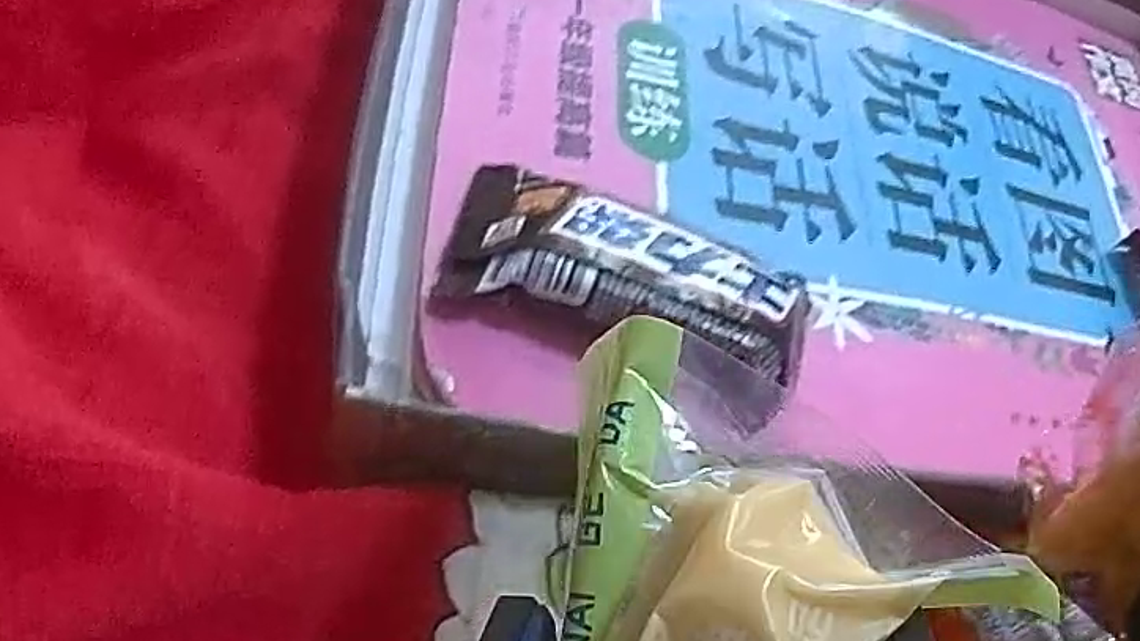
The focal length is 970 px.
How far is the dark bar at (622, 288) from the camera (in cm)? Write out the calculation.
Actual size ≈ 8.2 cm
Edge pixels: (458, 218), (801, 365)
Size in pixels = √((801 - 458)² + (365 - 218)²) = 373 px
Distance = focal length · actual size / size in pixels = 970 · 8.2 / 373 = 21.3 cm
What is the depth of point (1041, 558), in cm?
15.4
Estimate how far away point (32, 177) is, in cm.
17.9
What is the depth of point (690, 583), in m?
0.104
